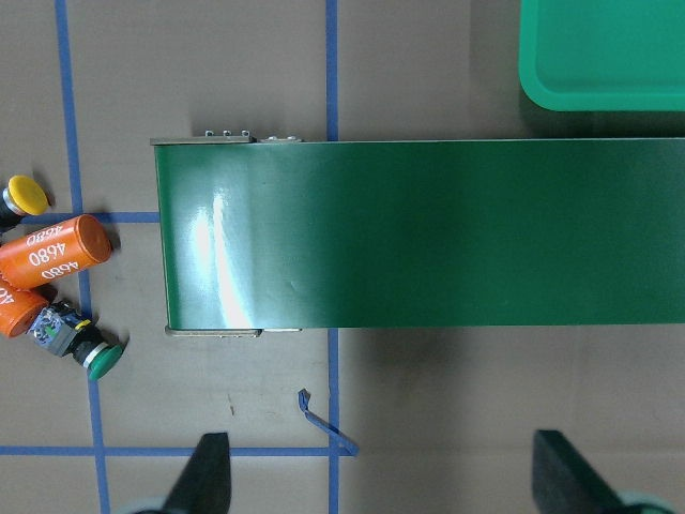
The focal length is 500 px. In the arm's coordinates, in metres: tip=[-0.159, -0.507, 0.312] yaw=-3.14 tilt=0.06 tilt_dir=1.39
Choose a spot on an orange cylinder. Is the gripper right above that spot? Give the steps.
Orange cylinder: pixel (75, 245)
Going straight down, the gripper lands at: (363, 281)
Error right in the image ≈ -0.249 m
Error up in the image ≈ 0.026 m
Image right, in the arm's axes = (cos(yaw), sin(yaw)) = (cos(-3.14), sin(-3.14)) = (-1.000, -0.002)
Image up, in the arm's axes = (-sin(yaw), cos(yaw)) = (0.002, -1.000)
Move = error right × image right + error up × image up = -0.249 × (-1.000, -0.002) + 0.026 × (0.002, -1.000) = (0.249, -0.026) m
Target = tip + move = (-0.159, -0.507) + (0.249, -0.026) = (0.090, -0.533) m
Distance to move = √(0.249² + (-0.026)²) = 0.250 m
Lined up (within 0.02 m)? 0.250 ≥ 0.02, so no
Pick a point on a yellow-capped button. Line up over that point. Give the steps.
Yellow-capped button: pixel (27, 195)
Going straight down, the gripper lands at: (363, 281)
Error right in the image ≈ -0.301 m
Error up in the image ≈ 0.069 m
Image right, in the arm's axes = (cos(yaw), sin(yaw)) = (cos(-3.14), sin(-3.14)) = (-1.000, -0.002)
Image up, in the arm's axes = (-sin(yaw), cos(yaw)) = (0.002, -1.000)
Move = error right × image right + error up × image up = -0.301 × (-1.000, -0.002) + 0.069 × (0.002, -1.000) = (0.301, -0.068) m
Target = tip + move = (-0.159, -0.507) + (0.301, -0.068) = (0.142, -0.575) m
Distance to move = √(0.301² + (-0.068)²) = 0.309 m
Lined up before moving (within 0.02 m)? 0.309 ≥ 0.02, so no
